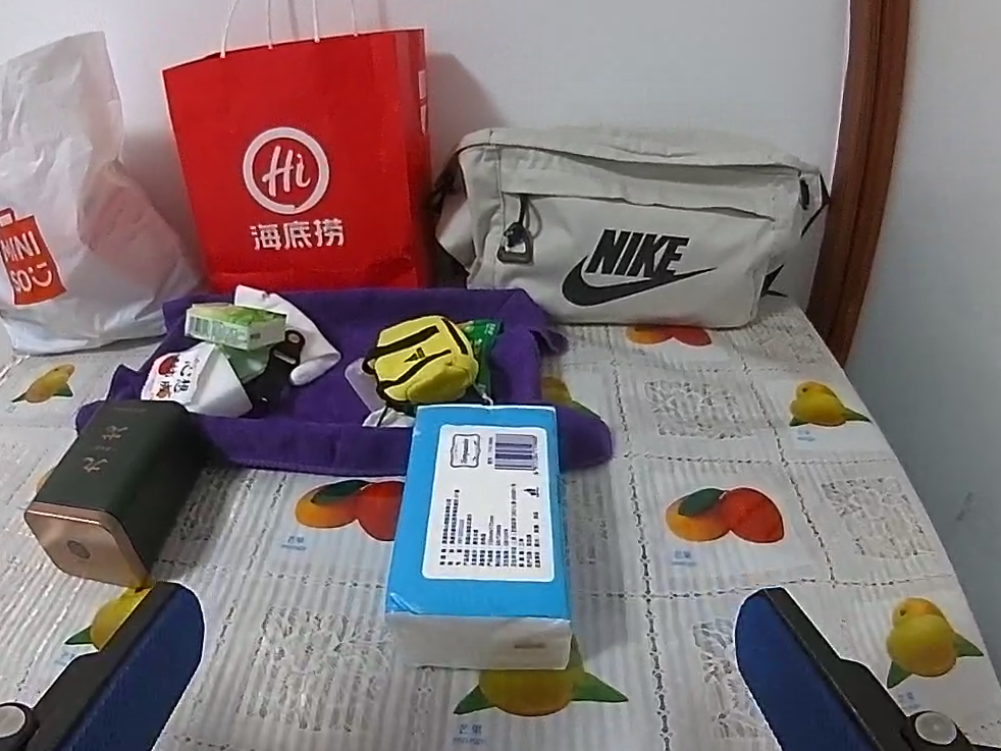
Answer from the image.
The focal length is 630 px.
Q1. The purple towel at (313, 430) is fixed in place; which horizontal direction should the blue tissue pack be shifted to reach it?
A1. left

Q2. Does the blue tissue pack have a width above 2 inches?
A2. yes

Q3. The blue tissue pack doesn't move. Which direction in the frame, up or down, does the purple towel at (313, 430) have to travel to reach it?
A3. down

